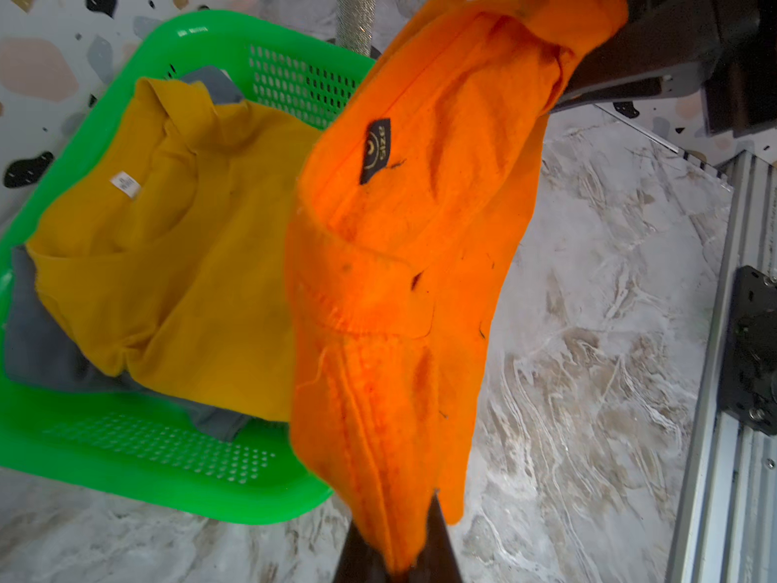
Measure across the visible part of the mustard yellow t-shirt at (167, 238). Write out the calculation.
True size: about 22.3 cm
Opposite edges: (152, 388), (184, 83)
Size in pixels = sqrt((184 - 152)^2 + (388 - 83)^2) = 307 px
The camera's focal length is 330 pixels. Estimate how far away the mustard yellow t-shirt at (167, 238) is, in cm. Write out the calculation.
Distance from the camera = focal length * true size / size in pixels = 330 * 22.3 / 307 = 24.0 cm
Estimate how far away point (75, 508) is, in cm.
25.8
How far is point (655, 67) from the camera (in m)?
0.122
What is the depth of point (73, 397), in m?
0.248
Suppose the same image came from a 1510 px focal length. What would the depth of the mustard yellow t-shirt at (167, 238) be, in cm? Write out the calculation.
Distance from the camera = focal length * true size / size in pixels = 1510 * 22.3 / 307 = 109.7 cm
